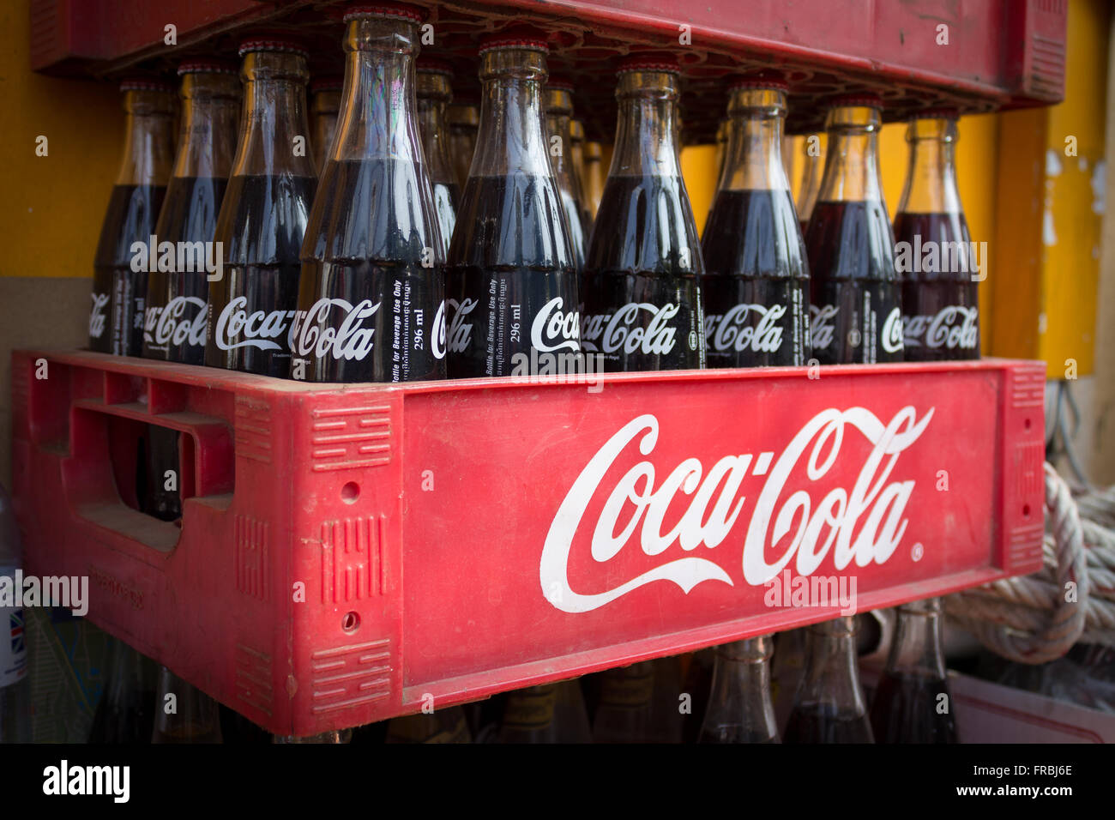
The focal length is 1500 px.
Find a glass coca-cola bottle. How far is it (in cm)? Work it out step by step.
Location: (193, 258)
Edges: (156, 515), (213, 60)
Apparent span = √((213 - 156)² + (515 - 60)²) = 459 px
True span ≈ 24.8 cm
Depth = focal length × true span / apparent span = 1500 × 24.8 / 459 = 81.0 cm
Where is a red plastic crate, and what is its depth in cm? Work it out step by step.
Location: (512, 515)
Edges: (28, 546), (1035, 485)
Apparent span = √((1035 - 28)² + (546 - 485)²) = 1009 px
True span ≈ 48.2 cm
Depth = focal length × true span / apparent span = 1500 × 48.2 / 1009 = 71.7 cm
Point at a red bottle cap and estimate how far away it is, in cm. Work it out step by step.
Location: (274, 45)
Edges: (240, 44), (305, 48)
Apparent span = √((305 - 240)² + (48 - 44)²) = 65 px
True span ≈ 3.3 cm
Depth = focal length × true span / apparent span = 1500 × 3.3 / 65 = 76.2 cm
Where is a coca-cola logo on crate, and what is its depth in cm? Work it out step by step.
Location: (732, 497)
Edges: (545, 540), (910, 479)
Apparent span = √((910 - 545)² + (540 - 479)²) = 370 px
True span ≈ 19.1 cm
Depth = focal length × true span / apparent span = 1500 × 19.1 / 370 = 77.4 cm
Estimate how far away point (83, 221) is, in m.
0.918
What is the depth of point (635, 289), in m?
0.769
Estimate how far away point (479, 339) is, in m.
0.724
